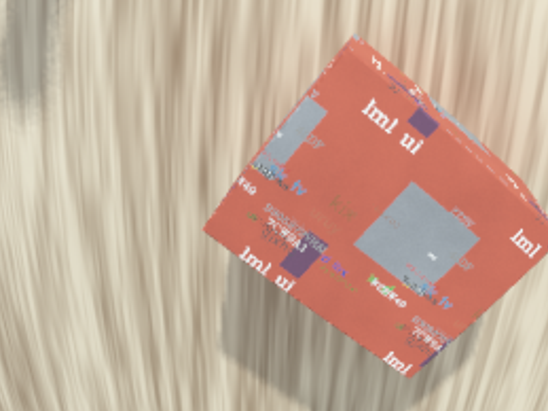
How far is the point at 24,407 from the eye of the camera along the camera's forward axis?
1.183ft

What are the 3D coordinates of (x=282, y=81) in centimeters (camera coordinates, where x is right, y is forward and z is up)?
(0.3, 24.9, 5.5)

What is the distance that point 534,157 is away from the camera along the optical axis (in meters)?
0.241

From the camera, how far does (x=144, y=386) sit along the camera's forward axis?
13.00 inches

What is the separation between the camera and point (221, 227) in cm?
20.5

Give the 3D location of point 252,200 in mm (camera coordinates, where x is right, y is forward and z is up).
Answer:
(-7, 199, 2)

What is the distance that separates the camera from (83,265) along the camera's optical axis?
0.304 meters

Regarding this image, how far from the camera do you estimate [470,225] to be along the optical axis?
0.189 meters

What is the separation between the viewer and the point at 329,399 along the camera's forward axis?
31.1 cm

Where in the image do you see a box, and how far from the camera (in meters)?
(384, 212), 0.193 meters

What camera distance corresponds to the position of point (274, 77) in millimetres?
249
